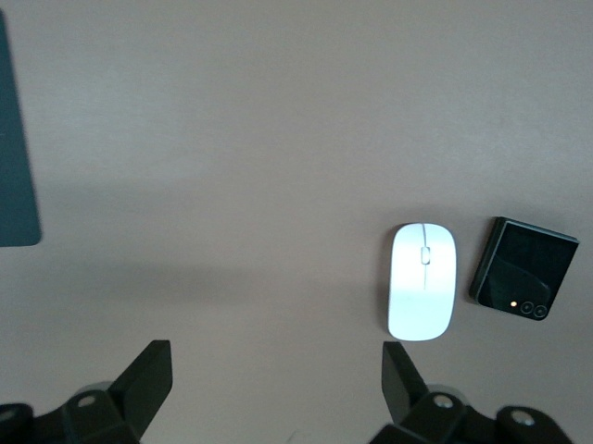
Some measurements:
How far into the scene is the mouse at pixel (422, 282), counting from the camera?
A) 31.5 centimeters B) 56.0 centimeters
A
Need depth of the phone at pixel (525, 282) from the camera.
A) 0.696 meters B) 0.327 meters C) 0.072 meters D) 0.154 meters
B
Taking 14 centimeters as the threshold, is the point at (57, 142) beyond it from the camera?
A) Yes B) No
A
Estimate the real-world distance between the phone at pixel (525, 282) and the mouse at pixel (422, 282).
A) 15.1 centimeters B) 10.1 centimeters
B
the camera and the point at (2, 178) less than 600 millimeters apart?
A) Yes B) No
A
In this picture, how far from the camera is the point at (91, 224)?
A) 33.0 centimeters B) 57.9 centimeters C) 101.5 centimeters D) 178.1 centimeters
A
